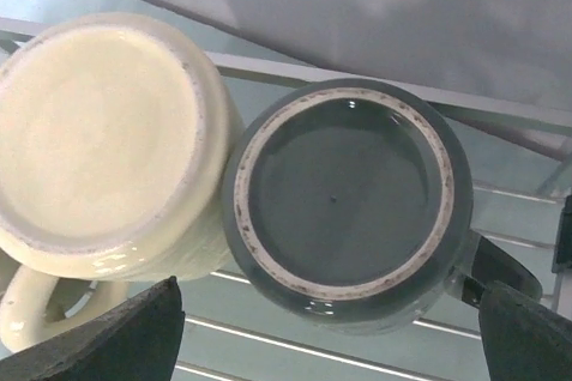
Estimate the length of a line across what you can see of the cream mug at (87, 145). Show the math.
True size ≈ 10.0 cm
Edge pixels: (41, 32), (141, 279)
Size in the image = sqrt((141 - 41)^2 + (279 - 32)^2) = 266 px
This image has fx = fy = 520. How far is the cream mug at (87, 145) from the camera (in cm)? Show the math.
Depth = focal length * true size / size in the image = 520 * 10.0 / 266 = 19.5 cm
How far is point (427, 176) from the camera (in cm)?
15.8
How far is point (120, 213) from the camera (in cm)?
17.7
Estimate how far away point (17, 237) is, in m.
0.177
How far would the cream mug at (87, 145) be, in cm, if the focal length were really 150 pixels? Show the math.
Depth = focal length * true size / size in the image = 150 * 10.0 / 266 = 5.6 cm
